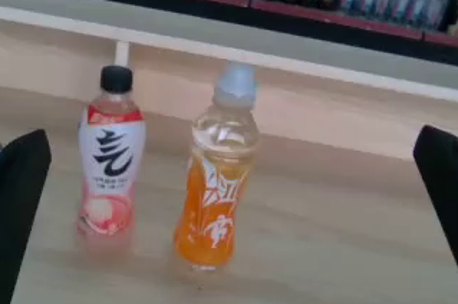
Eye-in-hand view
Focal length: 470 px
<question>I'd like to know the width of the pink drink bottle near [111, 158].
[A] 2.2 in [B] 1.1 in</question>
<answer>A</answer>
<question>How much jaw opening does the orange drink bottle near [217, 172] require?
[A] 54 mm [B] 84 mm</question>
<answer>A</answer>
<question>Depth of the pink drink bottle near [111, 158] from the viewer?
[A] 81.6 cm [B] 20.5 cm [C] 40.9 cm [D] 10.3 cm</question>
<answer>C</answer>
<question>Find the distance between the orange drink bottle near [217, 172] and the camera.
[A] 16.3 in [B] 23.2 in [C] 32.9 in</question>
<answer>A</answer>
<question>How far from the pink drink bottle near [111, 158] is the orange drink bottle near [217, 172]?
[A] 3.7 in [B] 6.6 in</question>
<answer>A</answer>
